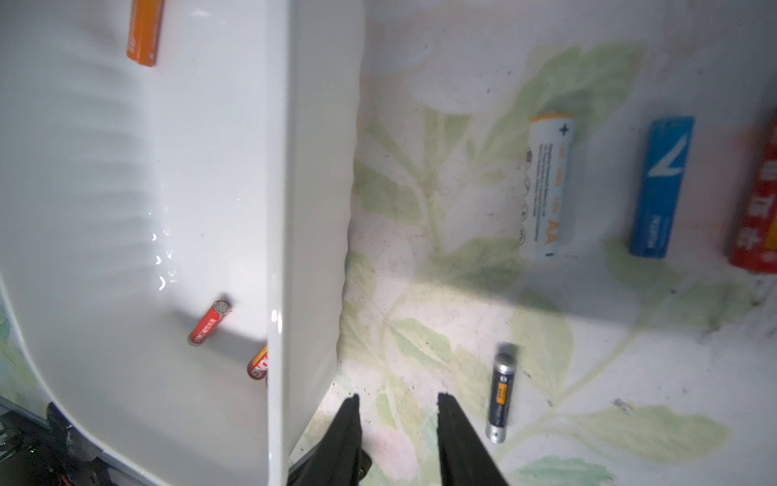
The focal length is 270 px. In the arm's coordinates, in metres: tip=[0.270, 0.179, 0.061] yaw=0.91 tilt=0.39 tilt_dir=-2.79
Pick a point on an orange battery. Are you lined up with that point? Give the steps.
Orange battery: at (144, 51)
Going straight down, the gripper lands at: (423, 331)
Offset right in the image ~ -0.149 m
Offset up in the image ~ 0.128 m
Image right, in the arm's axes = (cos(yaw), sin(yaw)) = (cos(0.91), sin(0.91)) = (0.614, 0.790)
Image up, in the arm's axes = (-sin(yaw), cos(yaw)) = (-0.790, 0.614)
Move = offset right * image right + offset up * image up = -0.149 * (0.614, 0.790) + 0.128 * (-0.790, 0.614) = (-0.193, -0.039) m
Target = tip + move = (0.270, 0.179) + (-0.193, -0.039) = (0.077, 0.140) m
Distance to move = sqrt((-0.193)**2 + (-0.039)**2) = 0.197 m
Lined up (within 0.02 m)? 0.197 >= 0.02, so no
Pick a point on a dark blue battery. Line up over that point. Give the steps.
Dark blue battery: at (662, 173)
Going straight down, the gripper lands at: (423, 331)
Offset right in the image ~ 0.077 m
Offset up in the image ~ 0.074 m
Image right, in the arm's axes = (cos(yaw), sin(yaw)) = (cos(0.91), sin(0.91)) = (0.614, 0.790)
Image up, in the arm's axes = (-sin(yaw), cos(yaw)) = (-0.790, 0.614)
Move = offset right * image right + offset up * image up = 0.077 * (0.614, 0.790) + 0.074 * (-0.790, 0.614) = (-0.011, 0.106) m
Target = tip + move = (0.270, 0.179) + (-0.011, 0.106) = (0.259, 0.285) m
Distance to move = sqrt((-0.011)**2 + 0.106**2) = 0.107 m
Lined up before the move (within 0.02 m)? 0.107 >= 0.02, so no
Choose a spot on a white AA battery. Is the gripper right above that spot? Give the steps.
White AA battery: at (551, 128)
Going straight down, the gripper lands at: (423, 331)
Offset right in the image ~ 0.043 m
Offset up in the image ~ 0.087 m
Image right, in the arm's axes = (cos(yaw), sin(yaw)) = (cos(0.91), sin(0.91)) = (0.614, 0.790)
Image up, in the arm's axes = (-sin(yaw), cos(yaw)) = (-0.790, 0.614)
Move = offset right * image right + offset up * image up = 0.043 * (0.614, 0.790) + 0.087 * (-0.790, 0.614) = (-0.042, 0.087) m
Target = tip + move = (0.270, 0.179) + (-0.042, 0.087) = (0.228, 0.266) m
Distance to move = sqrt((-0.042)**2 + 0.087**2) = 0.097 m
Lined up (within 0.02 m)? 0.097 >= 0.02, so no
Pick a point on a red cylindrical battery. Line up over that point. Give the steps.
Red cylindrical battery: at (219, 309)
Going straight down, the gripper lands at: (423, 331)
Offset right in the image ~ -0.129 m
Offset up in the image ~ -0.007 m, after correcting for the viewing angle (in raw pixels, the point is above the landing spot)
Image right, in the arm's axes = (cos(yaw), sin(yaw)) = (cos(0.91), sin(0.91)) = (0.614, 0.790)
Image up, in the arm's axes = (-sin(yaw), cos(yaw)) = (-0.790, 0.614)
Move = offset right * image right + offset up * image up = -0.129 * (0.614, 0.790) + (-0.007) * (-0.790, 0.614) = (-0.074, -0.106) m
Target = tip + move = (0.270, 0.179) + (-0.074, -0.106) = (0.196, 0.073) m
Distance to move = sqrt((-0.074)**2 + (-0.106)**2) = 0.129 m
Lined up before the move (within 0.02 m)? 0.129 >= 0.02, so no
